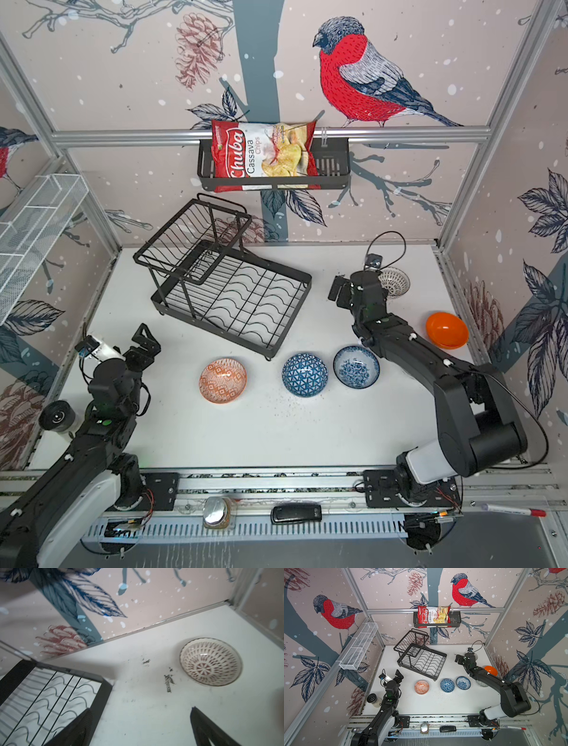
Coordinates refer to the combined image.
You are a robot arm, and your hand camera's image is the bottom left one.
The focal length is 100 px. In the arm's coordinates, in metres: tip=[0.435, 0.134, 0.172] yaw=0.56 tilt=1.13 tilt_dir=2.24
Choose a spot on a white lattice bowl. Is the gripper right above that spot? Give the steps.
White lattice bowl: at (210, 662)
Where the gripper would land: (157, 726)
Gap right in the picture ≈ 0.149 m
Gap up in the picture ≈ 0.121 m
Picture right, in the arm's axes = (cos(yaw), sin(yaw)) = (cos(0.56), sin(0.56)) = (0.847, 0.531)
Picture up, in the arm's axes = (-sin(yaw), cos(yaw)) = (-0.531, 0.847)
Move = gap right × picture right + gap up × picture up = 0.149 × (0.847, 0.531) + 0.121 × (-0.531, 0.847) = (0.062, 0.182) m
Goal = tip + move = (0.435, 0.134) + (0.062, 0.182) = (0.497, 0.316) m
Distance to move = √(0.062² + 0.182²) = 0.192 m
Lined up (within 0.02 m)? 0.192 ≥ 0.02, so no
